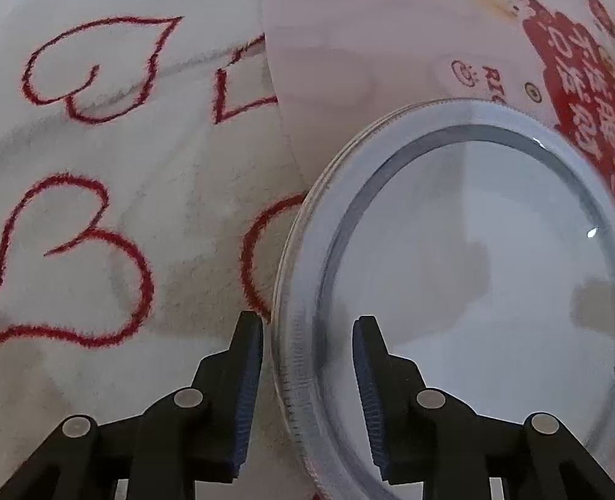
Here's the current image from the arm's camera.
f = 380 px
depth to the white heart-print cloth near (x=70, y=144)	141 millimetres
the white heart-print cloth near (x=70, y=144) ↔ the spot at pixel (x=438, y=374) distance	184 millimetres
farther from lens, the spot at pixel (x=142, y=275) or the spot at pixel (x=478, y=250)	the spot at pixel (x=478, y=250)
distance between the spot at pixel (x=142, y=275) and the spot at pixel (x=356, y=0)	193 millimetres
depth at the spot at pixel (x=399, y=188)	144 millimetres
the spot at pixel (x=375, y=266) distance from viewpoint	143 millimetres
